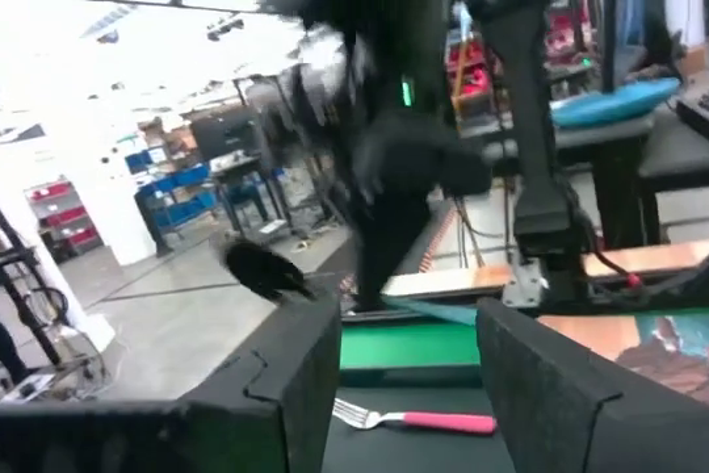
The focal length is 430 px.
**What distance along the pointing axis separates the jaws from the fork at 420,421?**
10.5 inches

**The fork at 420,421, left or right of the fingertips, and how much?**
1.7 inches right

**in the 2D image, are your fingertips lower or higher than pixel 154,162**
lower

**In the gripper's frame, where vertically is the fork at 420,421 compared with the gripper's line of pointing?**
11.1 inches down

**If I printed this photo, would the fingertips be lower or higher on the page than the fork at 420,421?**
higher

